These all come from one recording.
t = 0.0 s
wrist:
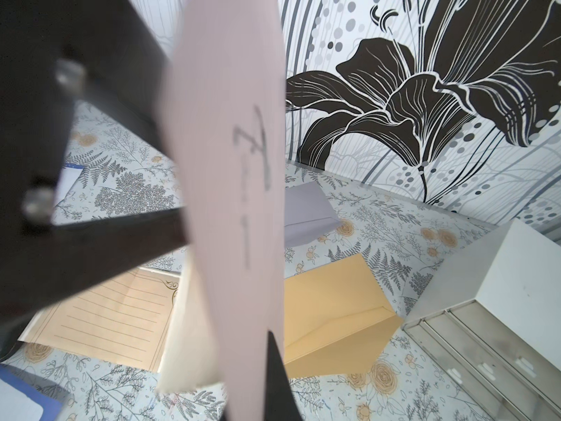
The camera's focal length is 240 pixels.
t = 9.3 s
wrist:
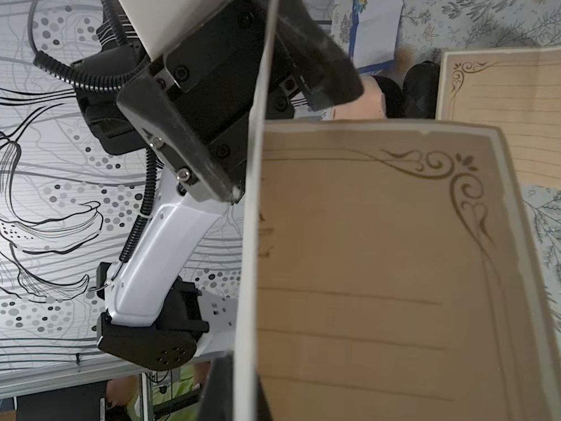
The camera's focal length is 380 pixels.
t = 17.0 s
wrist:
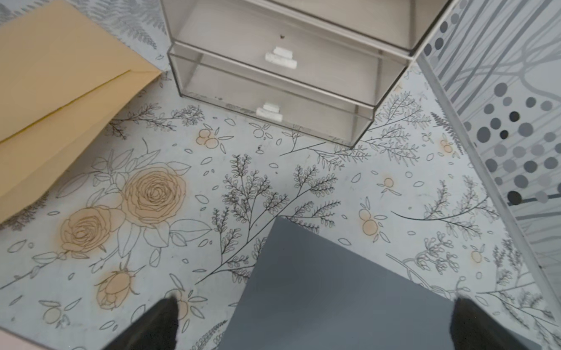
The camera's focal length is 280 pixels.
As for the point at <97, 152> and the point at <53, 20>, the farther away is the point at <53, 20>.
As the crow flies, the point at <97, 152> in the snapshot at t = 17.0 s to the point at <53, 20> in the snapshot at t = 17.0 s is 12 centimeters.
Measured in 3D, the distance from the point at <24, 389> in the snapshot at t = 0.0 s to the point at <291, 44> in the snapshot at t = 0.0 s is 62 centimeters.
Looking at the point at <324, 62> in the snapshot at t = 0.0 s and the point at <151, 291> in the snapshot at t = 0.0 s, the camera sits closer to the point at <151, 291> in the snapshot at t = 0.0 s.
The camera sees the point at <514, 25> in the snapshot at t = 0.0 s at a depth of 34 centimeters.
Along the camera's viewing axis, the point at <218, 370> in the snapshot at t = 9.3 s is 9 centimeters out.
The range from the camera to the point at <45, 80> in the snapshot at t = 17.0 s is 23 centimeters.
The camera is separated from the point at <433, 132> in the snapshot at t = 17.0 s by 26 centimeters.
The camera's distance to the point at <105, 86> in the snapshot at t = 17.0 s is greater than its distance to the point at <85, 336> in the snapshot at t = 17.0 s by 6 centimeters.
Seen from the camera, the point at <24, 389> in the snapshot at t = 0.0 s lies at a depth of 27 centimeters.
